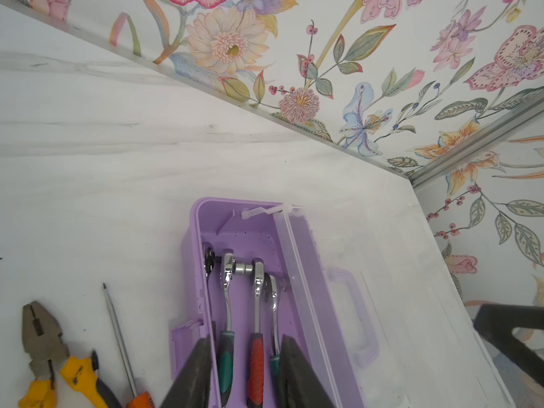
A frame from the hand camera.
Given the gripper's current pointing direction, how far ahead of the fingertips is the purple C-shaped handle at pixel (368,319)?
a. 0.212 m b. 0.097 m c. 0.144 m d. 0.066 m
a
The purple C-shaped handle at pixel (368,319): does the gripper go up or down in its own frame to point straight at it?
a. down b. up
a
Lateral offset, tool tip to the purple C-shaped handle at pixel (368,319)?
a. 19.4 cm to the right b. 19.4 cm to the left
a
